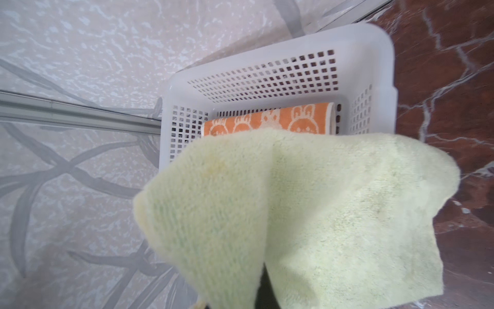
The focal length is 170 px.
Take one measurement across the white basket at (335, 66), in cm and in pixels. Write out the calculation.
Actual size ≈ 34.6 cm
Edge pixels: (162, 111), (393, 75)
Size in the image = √((393 − 162)² + (111 − 75)²) = 234 px
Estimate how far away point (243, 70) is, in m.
0.255
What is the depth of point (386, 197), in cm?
13.3
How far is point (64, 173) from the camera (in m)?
0.317
